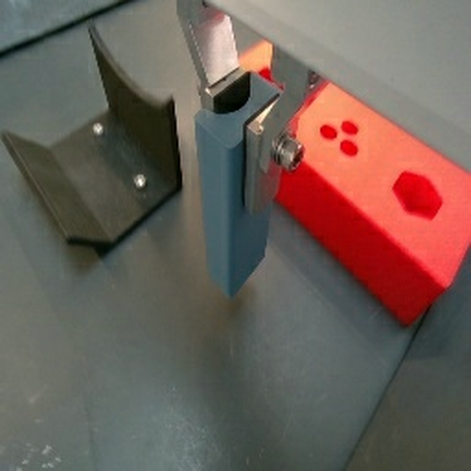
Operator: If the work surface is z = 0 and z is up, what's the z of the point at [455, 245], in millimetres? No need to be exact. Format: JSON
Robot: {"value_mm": 50}
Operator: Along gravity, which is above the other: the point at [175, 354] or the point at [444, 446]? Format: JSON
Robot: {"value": "point at [444, 446]"}
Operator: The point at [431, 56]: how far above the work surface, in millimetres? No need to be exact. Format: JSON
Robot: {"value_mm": 177}
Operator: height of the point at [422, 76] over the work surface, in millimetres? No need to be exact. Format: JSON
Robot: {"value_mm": 174}
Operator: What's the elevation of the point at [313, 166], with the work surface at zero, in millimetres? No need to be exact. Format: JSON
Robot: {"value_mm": 50}
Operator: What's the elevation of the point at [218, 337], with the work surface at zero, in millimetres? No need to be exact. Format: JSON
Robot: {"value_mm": 0}
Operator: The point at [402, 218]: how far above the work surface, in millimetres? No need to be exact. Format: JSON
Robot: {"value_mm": 50}
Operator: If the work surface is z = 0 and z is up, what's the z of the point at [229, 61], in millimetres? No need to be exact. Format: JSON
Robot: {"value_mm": 132}
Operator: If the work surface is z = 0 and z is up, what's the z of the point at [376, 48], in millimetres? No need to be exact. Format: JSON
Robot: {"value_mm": 174}
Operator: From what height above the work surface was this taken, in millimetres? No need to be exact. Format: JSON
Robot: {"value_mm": 207}
